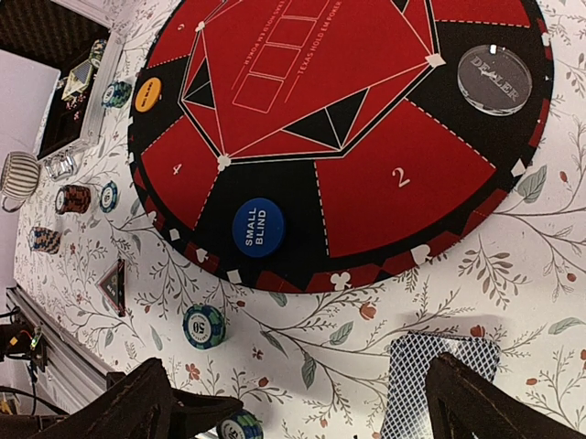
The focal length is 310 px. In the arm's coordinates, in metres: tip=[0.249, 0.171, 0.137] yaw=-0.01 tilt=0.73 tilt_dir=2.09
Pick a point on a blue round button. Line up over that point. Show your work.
Blue round button: at (259, 221)
Going straight down, the gripper lands at: (373, 319)
Gap right in the picture ≈ -0.087 m
Gap up in the picture ≈ 0.077 m
Picture right, in the arm's axes = (cos(yaw), sin(yaw)) = (cos(-0.01), sin(-0.01)) = (1.000, -0.010)
Picture up, in the arm's axes = (-sin(yaw), cos(yaw)) = (0.010, 1.000)
Move = gap right · picture right + gap up · picture up = -0.087 · (1.000, -0.010) + 0.077 · (0.010, 1.000) = (-0.086, 0.078) m
Goal = tip + move = (0.249, 0.171) + (-0.086, 0.078) = (0.163, 0.249) m
Distance to move = √((-0.086)² + 0.078²) = 0.116 m
Lined up already (within 0.02 m)? 0.116 ≥ 0.02, so no
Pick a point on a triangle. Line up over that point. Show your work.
Triangle: at (342, 113)
Going straight down, the gripper lands at: (373, 319)
Gap right in the picture ≈ -0.014 m
Gap up in the picture ≈ 0.159 m
Picture right, in the arm's axes = (cos(yaw), sin(yaw)) = (cos(-0.01), sin(-0.01)) = (1.000, -0.010)
Picture up, in the arm's axes = (-sin(yaw), cos(yaw)) = (0.010, 1.000)
Move = gap right · picture right + gap up · picture up = -0.014 · (1.000, -0.010) + 0.159 · (0.010, 1.000) = (-0.012, 0.159) m
Goal = tip + move = (0.249, 0.171) + (-0.012, 0.159) = (0.237, 0.330) m
Distance to move = √((-0.012)² + 0.159²) = 0.159 m
Lined up already (within 0.02 m)? 0.159 ≥ 0.02, so no
